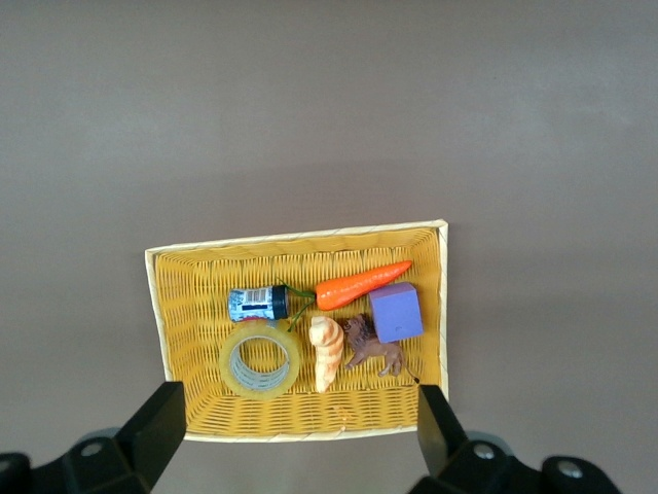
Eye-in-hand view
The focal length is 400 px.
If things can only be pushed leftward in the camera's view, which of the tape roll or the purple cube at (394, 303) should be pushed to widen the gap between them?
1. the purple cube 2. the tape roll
2.
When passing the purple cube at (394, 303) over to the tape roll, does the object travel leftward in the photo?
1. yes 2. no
1.
